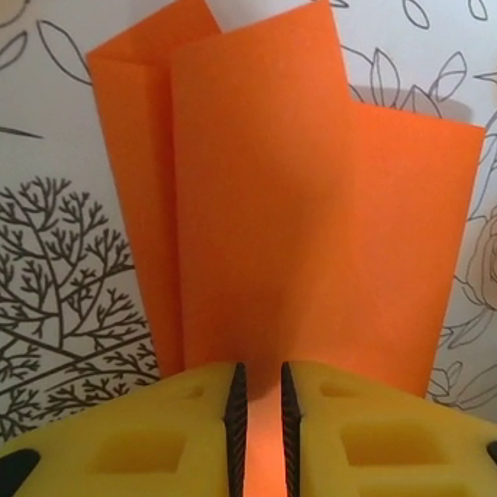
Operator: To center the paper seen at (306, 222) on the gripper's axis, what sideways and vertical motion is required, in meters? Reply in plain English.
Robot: To line the gripper up with the paper seen at (306, 222) in its own frame, it should move 0.007 m right and 0.026 m up.
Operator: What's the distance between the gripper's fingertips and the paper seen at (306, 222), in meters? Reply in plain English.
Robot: The separation between the fingertips and the paper seen at (306, 222) measures 0.028 m.
